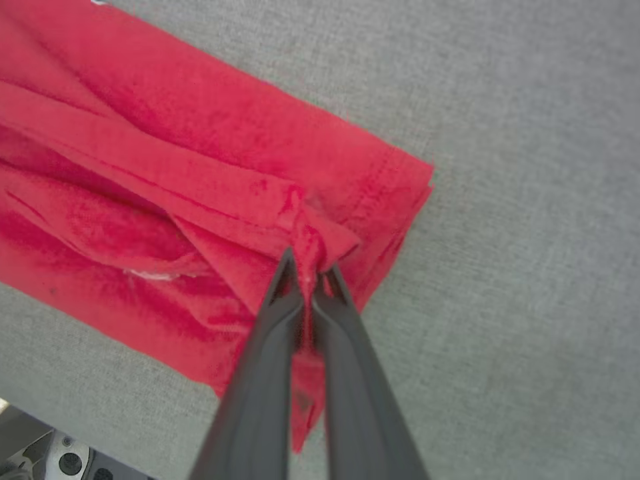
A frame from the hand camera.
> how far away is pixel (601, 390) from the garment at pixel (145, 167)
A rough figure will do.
205 millimeters
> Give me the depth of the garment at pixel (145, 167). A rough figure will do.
120 millimeters
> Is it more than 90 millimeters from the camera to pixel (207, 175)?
yes
